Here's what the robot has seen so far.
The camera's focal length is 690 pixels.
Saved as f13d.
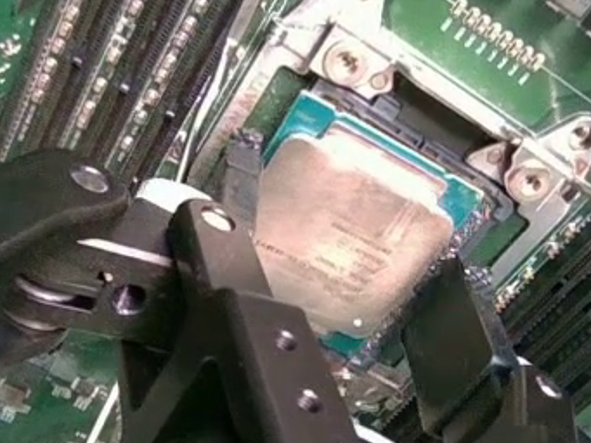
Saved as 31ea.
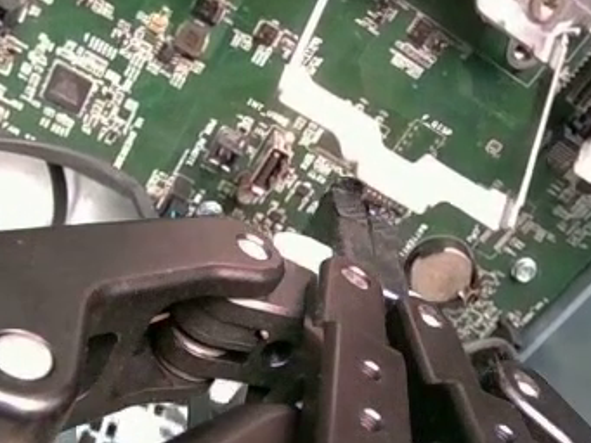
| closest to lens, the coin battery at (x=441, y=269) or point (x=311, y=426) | point (x=311, y=426) |
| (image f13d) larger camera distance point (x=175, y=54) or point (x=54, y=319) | point (x=175, y=54) |
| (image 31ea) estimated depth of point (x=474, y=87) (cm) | 19.3 |
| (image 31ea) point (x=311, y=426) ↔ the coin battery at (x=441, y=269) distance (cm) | 14.2 |
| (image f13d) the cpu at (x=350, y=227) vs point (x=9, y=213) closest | point (x=9, y=213) |
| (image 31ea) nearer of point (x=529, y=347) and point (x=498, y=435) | point (x=498, y=435) |
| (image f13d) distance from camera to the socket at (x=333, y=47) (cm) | 13.2 |
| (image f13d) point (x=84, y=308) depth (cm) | 10.2 |
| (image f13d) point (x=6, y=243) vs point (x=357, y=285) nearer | point (x=6, y=243) |
